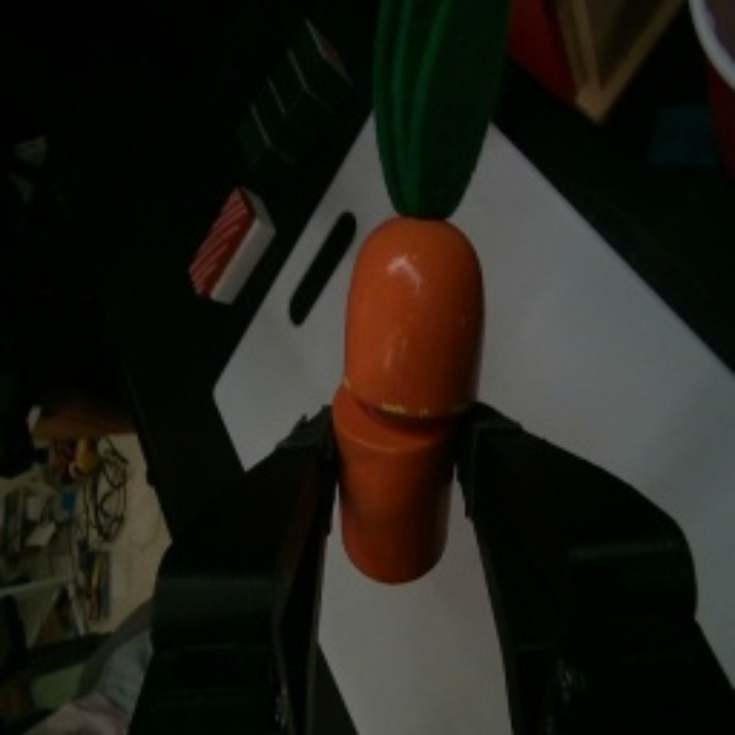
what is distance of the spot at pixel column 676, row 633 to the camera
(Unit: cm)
7.0cm
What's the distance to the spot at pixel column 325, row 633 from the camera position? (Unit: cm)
31.1cm
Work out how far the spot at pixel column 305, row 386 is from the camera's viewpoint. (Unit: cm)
34.1cm
